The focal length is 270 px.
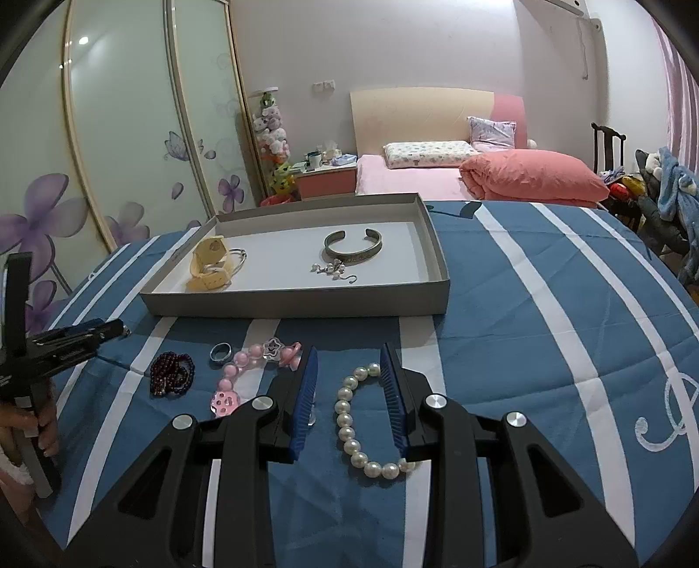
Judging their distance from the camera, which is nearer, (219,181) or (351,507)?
(351,507)

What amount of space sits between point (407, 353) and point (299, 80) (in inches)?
90.40

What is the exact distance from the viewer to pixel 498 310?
0.205 metres

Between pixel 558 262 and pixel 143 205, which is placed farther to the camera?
pixel 143 205

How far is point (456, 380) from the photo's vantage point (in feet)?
0.532

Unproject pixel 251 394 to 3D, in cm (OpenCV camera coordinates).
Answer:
(-7.0, 8.0, 17.4)

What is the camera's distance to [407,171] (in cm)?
156.0

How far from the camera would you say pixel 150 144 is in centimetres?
93.6

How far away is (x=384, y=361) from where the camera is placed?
109 millimetres

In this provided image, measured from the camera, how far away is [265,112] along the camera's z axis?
1.689 m

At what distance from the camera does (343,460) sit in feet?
0.430

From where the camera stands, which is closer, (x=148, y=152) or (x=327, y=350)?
(x=327, y=350)

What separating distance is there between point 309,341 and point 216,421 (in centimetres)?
13.8

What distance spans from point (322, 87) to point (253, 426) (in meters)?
2.310

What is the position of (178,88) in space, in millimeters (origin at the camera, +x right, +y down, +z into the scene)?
(-976, -1120, 1003)

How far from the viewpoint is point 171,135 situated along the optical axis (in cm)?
107.4

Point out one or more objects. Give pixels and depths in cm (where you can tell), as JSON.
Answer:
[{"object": "dark red bead bracelet", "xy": [173, 373]}, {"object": "silver cuff", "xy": [353, 249], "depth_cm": 31.2}, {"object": "yellow band", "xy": [210, 266]}, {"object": "white pearl bracelet", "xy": [350, 419]}, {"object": "nightstand", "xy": [326, 177], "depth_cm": 185.7}, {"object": "flower-printed wardrobe", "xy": [131, 153]}]

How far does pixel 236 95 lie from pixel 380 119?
1.196 metres
